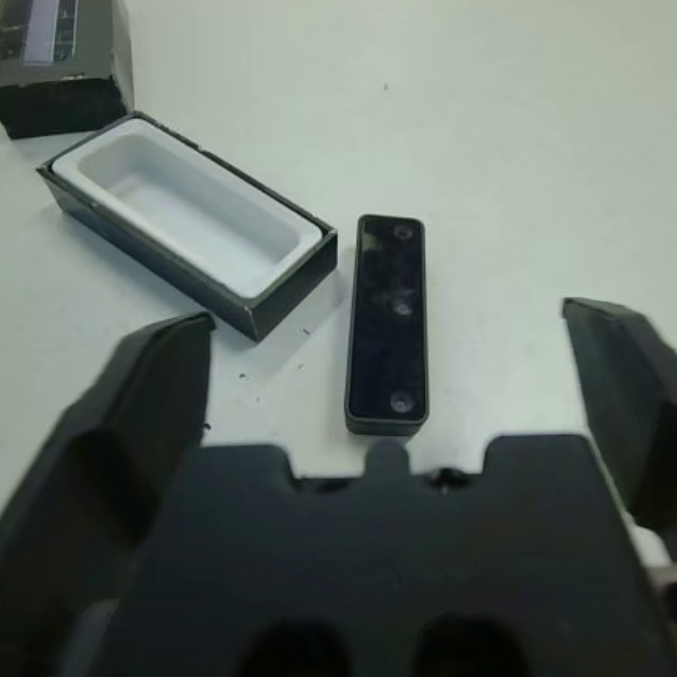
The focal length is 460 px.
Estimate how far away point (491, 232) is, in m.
0.22
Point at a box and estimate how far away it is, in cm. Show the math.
Pixel: (202, 224)
Opposite edges: (84, 141), (307, 294)
Apparent size = √((307 - 84)² + (294 - 141)²) = 270 px
Actual size ≈ 10.9 cm
Depth = focal length · actual size / apparent size = 460 · 10.9 / 270 = 18.6 cm
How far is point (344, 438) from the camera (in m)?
0.16
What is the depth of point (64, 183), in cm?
17.4
